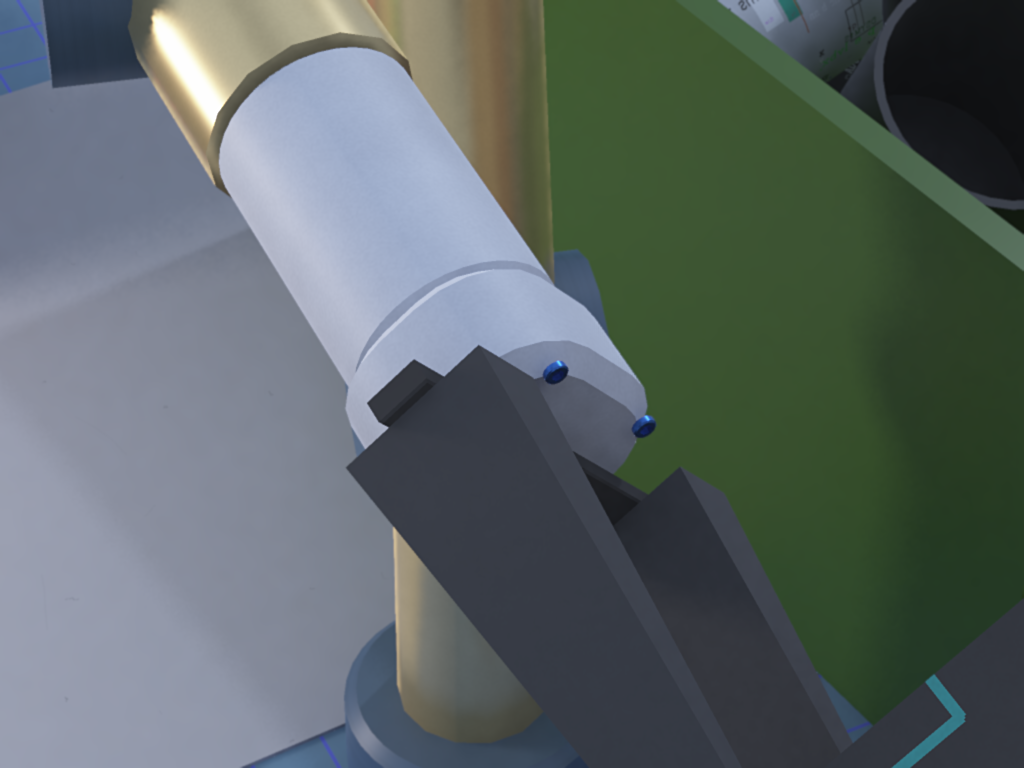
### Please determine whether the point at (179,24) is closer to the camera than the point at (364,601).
yes

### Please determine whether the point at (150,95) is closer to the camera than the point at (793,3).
no

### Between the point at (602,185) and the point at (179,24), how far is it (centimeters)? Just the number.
37.3

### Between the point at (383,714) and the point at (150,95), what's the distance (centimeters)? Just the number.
39.9

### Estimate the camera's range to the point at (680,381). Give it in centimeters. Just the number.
98.1

